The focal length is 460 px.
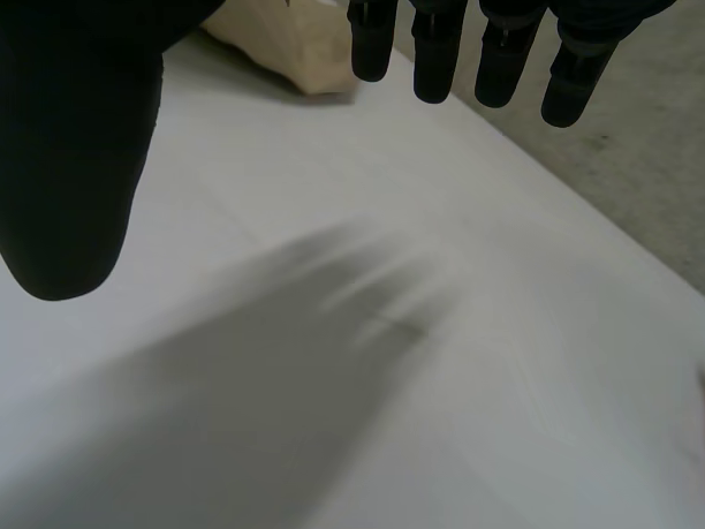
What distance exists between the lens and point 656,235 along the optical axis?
1.981ft

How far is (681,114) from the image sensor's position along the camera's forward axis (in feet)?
1.813

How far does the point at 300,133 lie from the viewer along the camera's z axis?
0.348m

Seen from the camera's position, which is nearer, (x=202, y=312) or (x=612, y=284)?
(x=202, y=312)

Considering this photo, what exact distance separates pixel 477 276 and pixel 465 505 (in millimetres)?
163

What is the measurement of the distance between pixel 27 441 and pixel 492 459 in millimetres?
183

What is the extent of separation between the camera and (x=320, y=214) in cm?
27.7

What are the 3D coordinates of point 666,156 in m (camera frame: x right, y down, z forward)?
(0.399, -0.138, 0.573)

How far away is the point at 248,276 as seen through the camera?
0.215 meters

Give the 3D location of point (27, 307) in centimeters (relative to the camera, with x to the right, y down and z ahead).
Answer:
(-11.8, 1.6, 16.3)

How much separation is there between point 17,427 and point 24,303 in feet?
0.149

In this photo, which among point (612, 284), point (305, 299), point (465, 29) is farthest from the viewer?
point (465, 29)

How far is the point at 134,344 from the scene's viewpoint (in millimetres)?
171

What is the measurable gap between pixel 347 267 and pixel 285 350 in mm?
71

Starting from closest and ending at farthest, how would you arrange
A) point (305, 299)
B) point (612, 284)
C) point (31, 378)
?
point (31, 378) → point (305, 299) → point (612, 284)

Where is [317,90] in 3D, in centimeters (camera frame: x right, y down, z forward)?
(-3.2, -16.0, 41.5)

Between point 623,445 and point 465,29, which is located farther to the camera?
point 465,29

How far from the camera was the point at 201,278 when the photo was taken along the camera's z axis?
0.664ft

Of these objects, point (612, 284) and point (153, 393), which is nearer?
point (153, 393)

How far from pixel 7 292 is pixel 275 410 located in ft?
0.354

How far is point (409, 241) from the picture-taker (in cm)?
30.4

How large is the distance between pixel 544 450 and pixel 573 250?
278mm

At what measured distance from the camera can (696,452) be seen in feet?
0.961
